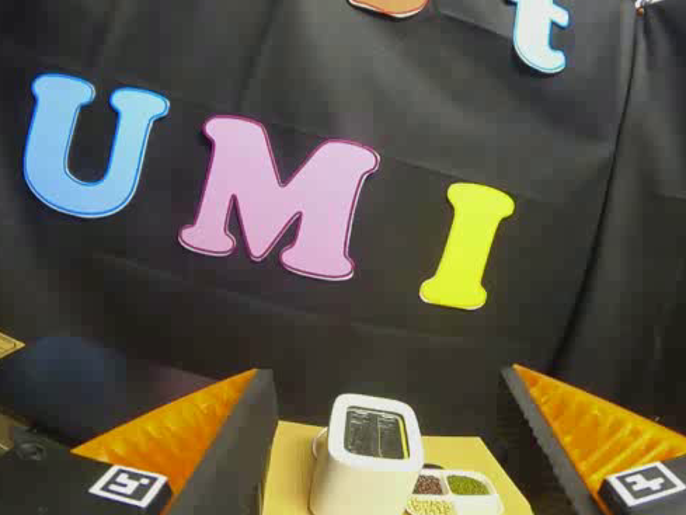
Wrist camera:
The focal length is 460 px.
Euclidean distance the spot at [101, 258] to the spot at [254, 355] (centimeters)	38.3
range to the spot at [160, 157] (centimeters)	84.7
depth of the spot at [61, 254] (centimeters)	84.0
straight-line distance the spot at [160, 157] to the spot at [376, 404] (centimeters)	65.2
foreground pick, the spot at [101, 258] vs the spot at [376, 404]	spot at [376, 404]
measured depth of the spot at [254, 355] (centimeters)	91.2
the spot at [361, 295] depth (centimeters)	92.7
